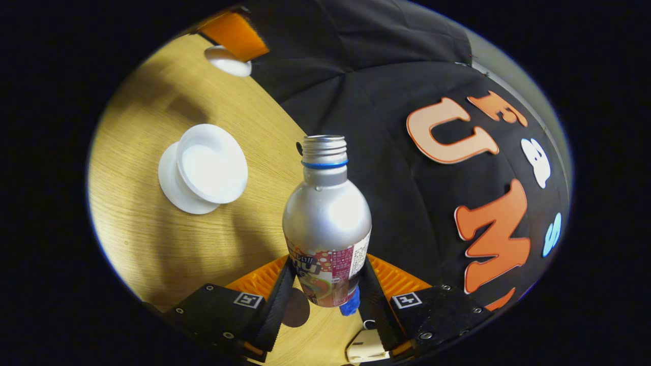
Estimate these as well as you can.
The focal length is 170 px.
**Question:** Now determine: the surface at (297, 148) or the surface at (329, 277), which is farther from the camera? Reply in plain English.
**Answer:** It's the surface at (297, 148).

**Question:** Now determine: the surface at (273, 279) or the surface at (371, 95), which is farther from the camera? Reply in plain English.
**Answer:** It's the surface at (371, 95).

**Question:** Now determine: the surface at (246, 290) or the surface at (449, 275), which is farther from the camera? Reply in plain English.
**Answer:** It's the surface at (449, 275).

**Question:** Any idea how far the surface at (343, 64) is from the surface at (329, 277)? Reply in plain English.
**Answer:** They're about 69.9 cm apart.

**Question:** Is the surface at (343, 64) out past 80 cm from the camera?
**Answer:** No

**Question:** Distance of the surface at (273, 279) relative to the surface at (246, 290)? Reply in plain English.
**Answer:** Estimated: 2.4 cm.

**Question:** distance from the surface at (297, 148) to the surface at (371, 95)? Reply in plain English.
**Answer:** approx 37.4 cm

